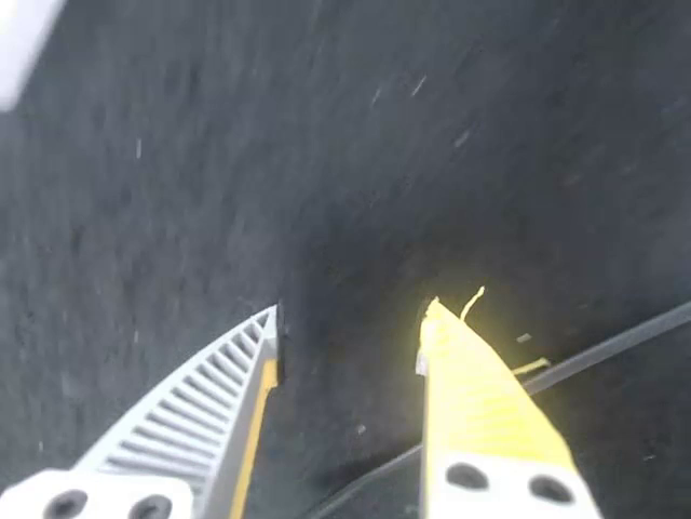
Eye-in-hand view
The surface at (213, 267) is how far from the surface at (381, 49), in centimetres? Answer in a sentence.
The Euclidean distance from the surface at (381, 49) to the surface at (213, 267) measures 7.3 centimetres.

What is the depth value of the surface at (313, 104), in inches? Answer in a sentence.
The surface at (313, 104) has a depth from the camera of 5.1 inches.

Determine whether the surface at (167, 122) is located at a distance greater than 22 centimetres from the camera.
no

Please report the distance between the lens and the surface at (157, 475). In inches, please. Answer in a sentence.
The camera is separated from the surface at (157, 475) by 3.0 inches.

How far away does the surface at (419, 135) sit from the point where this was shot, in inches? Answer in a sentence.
The estimated depth of the surface at (419, 135) from the camera is 5.1 inches.

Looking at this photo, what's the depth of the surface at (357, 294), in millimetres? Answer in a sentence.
The surface at (357, 294) appears at a camera distance of 136 millimetres.

